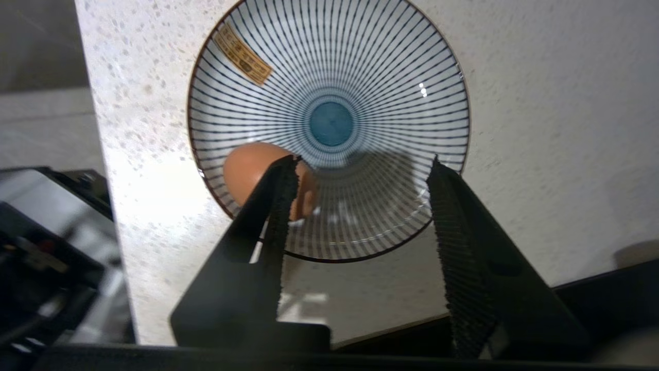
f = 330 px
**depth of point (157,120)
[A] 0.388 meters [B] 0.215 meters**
B

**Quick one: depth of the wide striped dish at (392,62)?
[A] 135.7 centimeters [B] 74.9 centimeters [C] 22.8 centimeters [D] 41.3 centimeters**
C

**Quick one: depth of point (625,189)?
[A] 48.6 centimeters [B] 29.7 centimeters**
B

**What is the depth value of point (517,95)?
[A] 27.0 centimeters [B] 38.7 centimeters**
A

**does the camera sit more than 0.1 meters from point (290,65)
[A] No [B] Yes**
B

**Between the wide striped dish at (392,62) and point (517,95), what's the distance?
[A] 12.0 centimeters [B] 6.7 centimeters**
A

